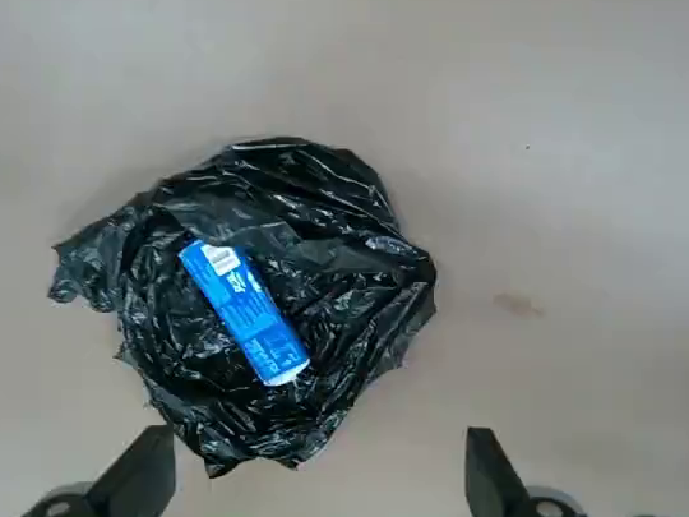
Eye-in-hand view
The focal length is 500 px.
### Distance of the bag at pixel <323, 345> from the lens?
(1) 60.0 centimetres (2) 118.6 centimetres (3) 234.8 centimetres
1

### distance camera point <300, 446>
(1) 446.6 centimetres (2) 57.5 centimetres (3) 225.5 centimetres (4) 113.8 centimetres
2

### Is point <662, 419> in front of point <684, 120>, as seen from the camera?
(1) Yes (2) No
2

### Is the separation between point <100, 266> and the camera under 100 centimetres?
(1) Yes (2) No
1

